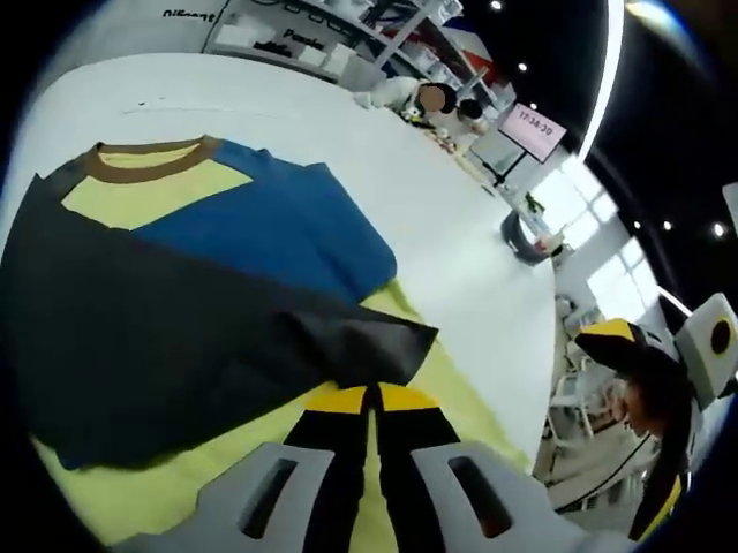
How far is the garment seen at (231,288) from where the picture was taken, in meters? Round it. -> 0.11 meters
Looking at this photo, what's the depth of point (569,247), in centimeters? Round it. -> 404 centimeters
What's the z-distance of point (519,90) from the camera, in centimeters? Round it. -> 320 centimeters
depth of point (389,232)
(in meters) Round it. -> 0.25 meters
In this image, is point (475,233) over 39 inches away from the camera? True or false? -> false
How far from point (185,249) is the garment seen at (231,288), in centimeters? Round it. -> 4 centimeters
